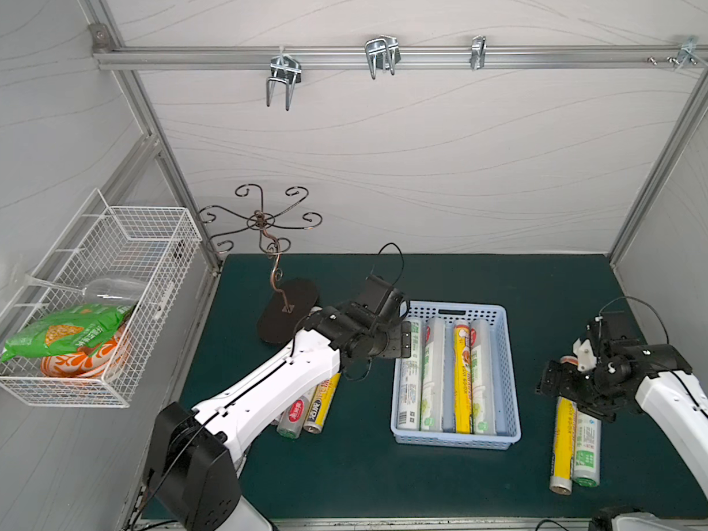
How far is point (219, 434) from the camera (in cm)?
43.6
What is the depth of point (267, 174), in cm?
104.8
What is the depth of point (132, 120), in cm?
89.7
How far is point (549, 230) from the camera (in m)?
1.205
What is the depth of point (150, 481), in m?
0.464
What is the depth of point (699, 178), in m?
0.940
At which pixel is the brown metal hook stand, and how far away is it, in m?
(283, 213), 0.882 m
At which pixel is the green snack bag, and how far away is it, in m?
(84, 330), 0.554 m
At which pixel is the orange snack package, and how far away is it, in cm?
(90, 362), 63.6 cm
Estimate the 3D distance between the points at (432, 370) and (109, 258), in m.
0.674
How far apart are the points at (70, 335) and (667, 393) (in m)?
0.761
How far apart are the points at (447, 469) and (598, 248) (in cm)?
83.0
